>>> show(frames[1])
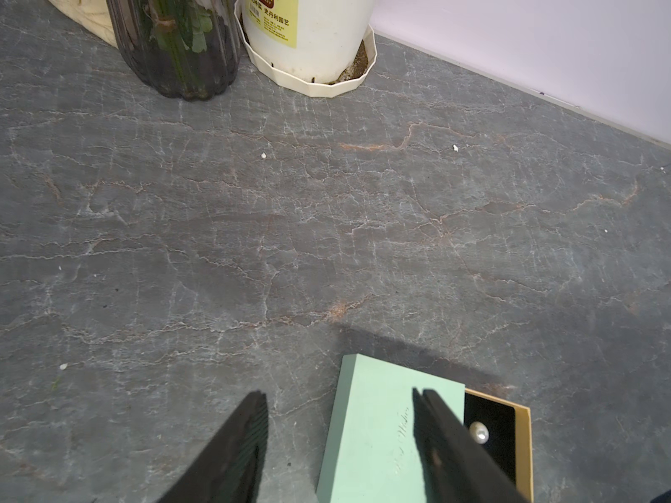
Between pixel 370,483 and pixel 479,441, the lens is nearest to pixel 370,483.
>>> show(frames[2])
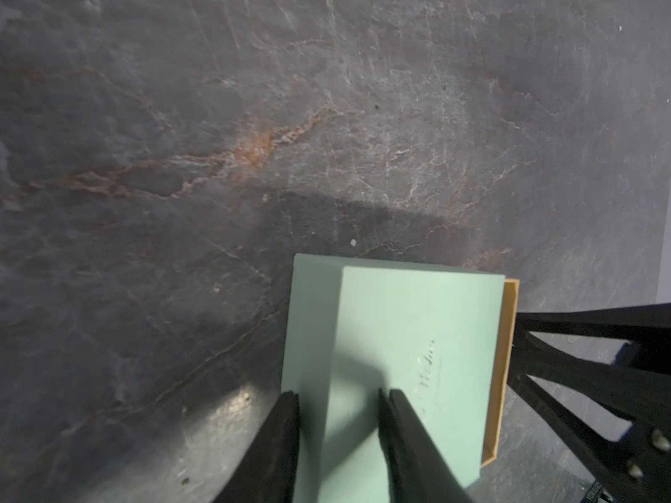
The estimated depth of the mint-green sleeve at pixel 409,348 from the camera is 99 mm.
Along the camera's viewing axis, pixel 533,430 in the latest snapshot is 248 mm out.
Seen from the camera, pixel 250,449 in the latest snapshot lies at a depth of 69 mm.
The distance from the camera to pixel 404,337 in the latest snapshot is 97 mm.
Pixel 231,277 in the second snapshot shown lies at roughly 100 mm from the camera.
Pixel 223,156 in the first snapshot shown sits 266 mm from the camera.
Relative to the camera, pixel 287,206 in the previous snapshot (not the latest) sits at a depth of 268 mm.
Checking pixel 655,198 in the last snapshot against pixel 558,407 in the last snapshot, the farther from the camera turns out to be pixel 655,198 in the last snapshot.
